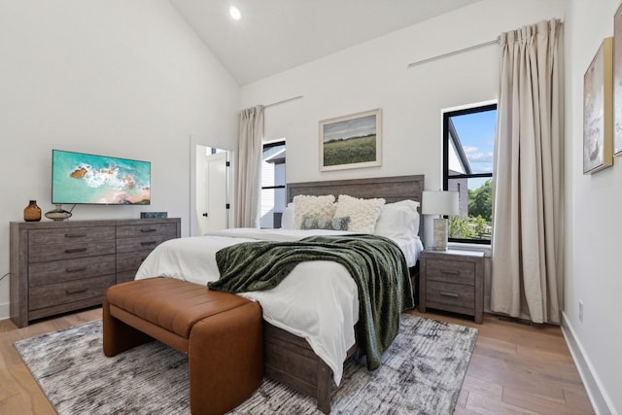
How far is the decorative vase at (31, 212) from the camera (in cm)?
276.8
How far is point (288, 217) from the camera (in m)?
3.877
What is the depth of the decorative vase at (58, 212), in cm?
291.2
